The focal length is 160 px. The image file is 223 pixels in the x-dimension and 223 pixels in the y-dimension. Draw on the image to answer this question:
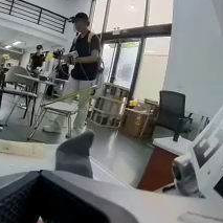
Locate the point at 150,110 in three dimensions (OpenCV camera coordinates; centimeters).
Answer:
(80.1, -1.7, 352.8)

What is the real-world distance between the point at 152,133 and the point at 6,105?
3.066 metres

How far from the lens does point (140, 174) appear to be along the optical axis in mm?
1702

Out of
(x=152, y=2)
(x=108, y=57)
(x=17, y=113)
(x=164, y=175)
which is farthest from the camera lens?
(x=108, y=57)

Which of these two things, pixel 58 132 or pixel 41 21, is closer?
pixel 58 132

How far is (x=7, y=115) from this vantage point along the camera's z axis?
1.921 meters

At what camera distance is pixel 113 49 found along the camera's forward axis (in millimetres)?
5105

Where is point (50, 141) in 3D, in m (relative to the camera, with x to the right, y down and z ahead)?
(-0.651, 0.357, 1.685)

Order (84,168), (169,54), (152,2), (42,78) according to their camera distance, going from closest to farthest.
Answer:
(84,168)
(42,78)
(169,54)
(152,2)

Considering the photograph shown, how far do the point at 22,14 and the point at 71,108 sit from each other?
5619mm

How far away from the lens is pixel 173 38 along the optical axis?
364.7 cm

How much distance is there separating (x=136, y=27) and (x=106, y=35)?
1.158 m

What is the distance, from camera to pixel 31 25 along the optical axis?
4.952m

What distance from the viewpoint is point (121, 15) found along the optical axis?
16.207 ft

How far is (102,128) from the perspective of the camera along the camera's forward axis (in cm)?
318.4

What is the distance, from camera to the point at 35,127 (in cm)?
192.2

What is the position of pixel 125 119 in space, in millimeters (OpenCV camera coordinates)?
(286, 175, 3539)

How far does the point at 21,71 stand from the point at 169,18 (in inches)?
154.88

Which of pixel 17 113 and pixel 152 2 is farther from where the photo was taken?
pixel 152 2

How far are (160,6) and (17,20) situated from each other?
480.2cm

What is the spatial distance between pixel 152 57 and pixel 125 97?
1.558 meters

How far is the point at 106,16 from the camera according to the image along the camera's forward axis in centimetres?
531.8
